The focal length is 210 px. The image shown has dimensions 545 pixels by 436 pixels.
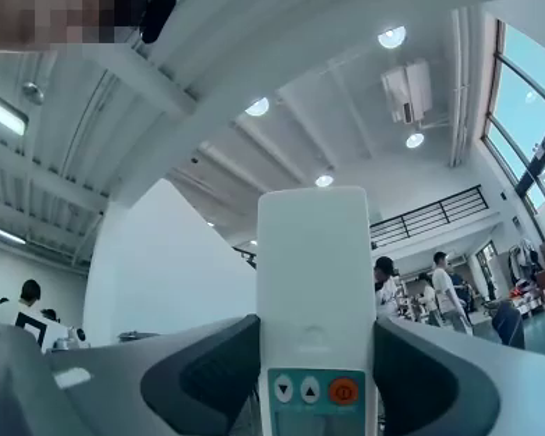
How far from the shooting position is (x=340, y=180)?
7195 mm

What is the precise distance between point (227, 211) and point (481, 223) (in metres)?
8.999

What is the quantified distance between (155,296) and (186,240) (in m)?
1.139

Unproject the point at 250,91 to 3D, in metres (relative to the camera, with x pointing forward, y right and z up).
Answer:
(1.211, -0.163, 0.774)

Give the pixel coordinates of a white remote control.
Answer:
[314,325]

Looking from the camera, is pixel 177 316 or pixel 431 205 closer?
pixel 177 316

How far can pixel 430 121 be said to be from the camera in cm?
431.6

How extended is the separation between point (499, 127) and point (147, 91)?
19.701 feet

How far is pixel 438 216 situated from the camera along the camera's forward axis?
15.727 feet

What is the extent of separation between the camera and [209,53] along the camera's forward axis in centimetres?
118.3

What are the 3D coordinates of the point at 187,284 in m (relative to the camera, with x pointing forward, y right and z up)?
(3.225, -1.343, -1.020)

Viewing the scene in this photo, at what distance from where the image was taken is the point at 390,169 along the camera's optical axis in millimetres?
6092

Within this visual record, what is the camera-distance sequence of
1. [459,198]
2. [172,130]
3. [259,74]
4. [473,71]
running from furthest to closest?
[459,198], [473,71], [172,130], [259,74]

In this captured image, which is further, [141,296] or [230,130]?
[230,130]

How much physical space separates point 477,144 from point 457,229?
2396 mm

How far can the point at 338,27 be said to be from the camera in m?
0.877

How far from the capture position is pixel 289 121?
18.394 ft

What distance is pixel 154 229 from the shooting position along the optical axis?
3080 mm
